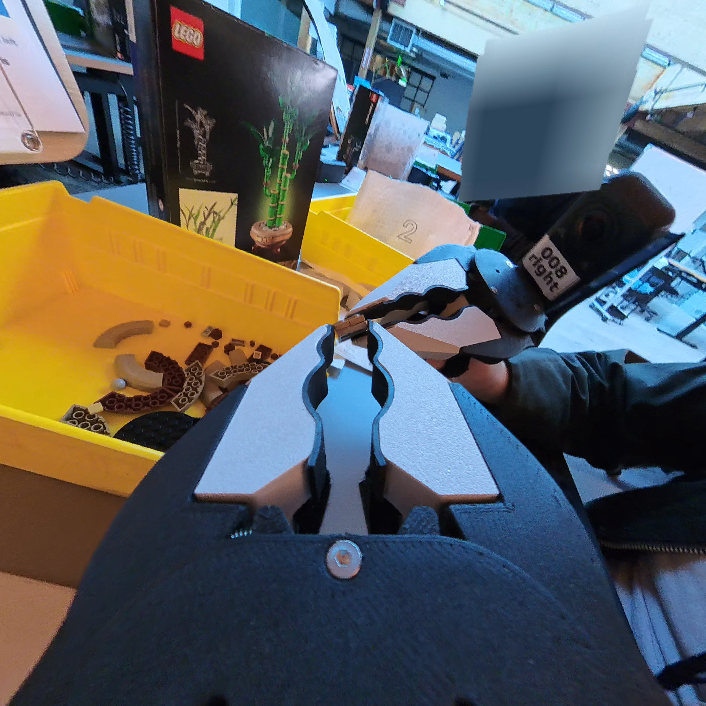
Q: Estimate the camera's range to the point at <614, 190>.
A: 16.3 cm
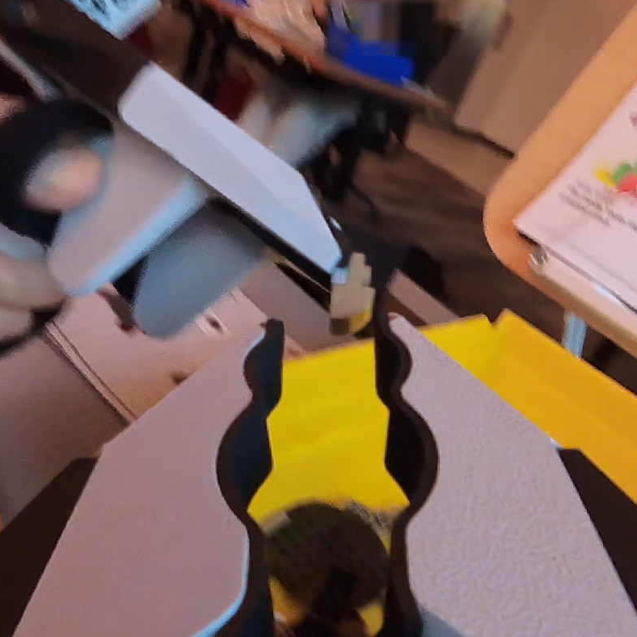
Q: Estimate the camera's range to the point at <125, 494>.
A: 8.6 cm
